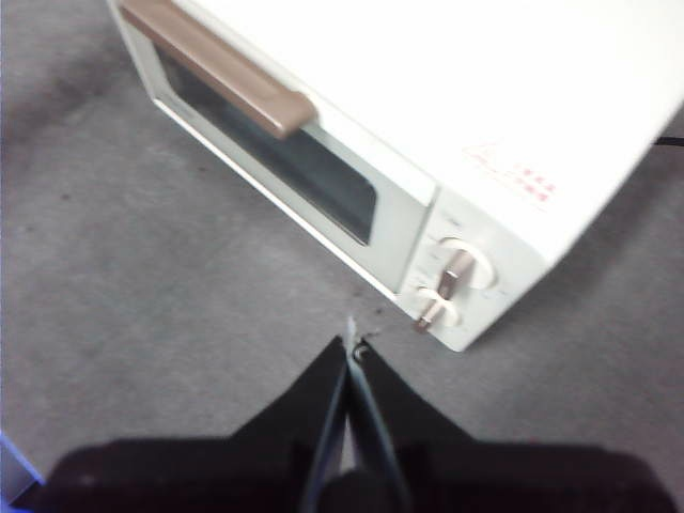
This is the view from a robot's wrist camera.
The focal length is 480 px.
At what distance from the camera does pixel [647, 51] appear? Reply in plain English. From the viewpoint of this photo, pixel [647, 51] is 10.5 inches away.
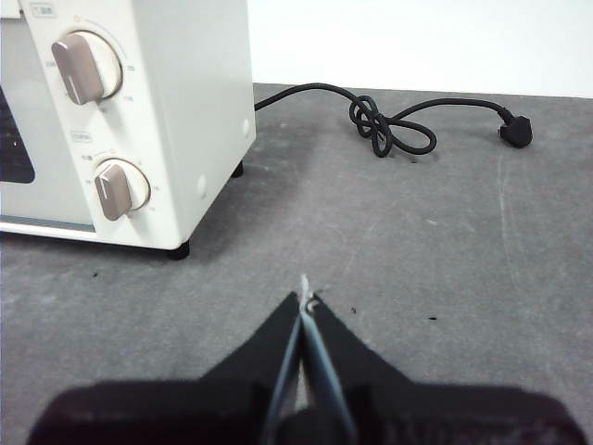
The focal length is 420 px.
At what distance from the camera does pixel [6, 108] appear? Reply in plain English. From the viewpoint of this photo, pixel [6, 108] is 10.2 inches away.
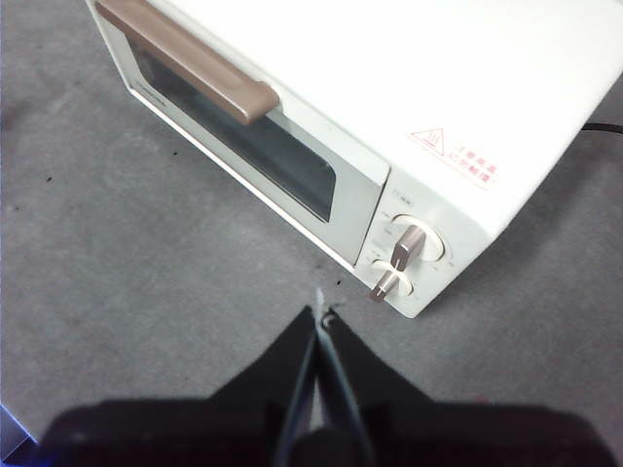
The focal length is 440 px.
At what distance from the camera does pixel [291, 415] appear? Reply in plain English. From the viewpoint of this photo, pixel [291, 415] is 3.2 inches away.
